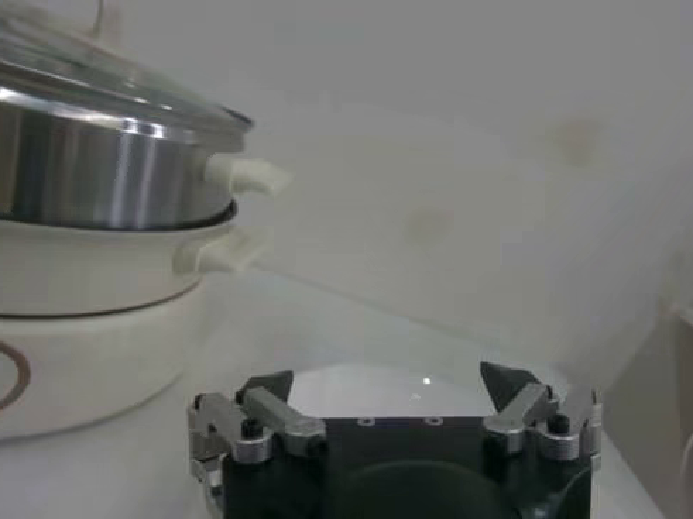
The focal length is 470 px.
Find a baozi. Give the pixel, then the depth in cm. can't see any baozi
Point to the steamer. (54, 169)
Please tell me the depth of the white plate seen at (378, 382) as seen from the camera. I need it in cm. 45.5 cm
